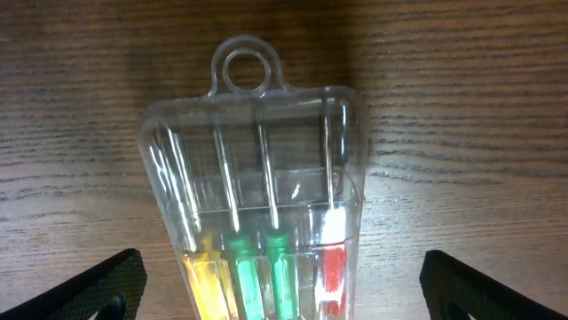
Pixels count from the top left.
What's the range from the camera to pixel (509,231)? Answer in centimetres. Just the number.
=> 13.8
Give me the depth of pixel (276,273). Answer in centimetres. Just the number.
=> 12.5
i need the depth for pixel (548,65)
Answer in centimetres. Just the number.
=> 10.2
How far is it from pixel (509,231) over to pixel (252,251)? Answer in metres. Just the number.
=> 0.124
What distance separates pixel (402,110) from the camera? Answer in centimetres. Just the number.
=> 10.7
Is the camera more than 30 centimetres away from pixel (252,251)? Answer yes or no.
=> no
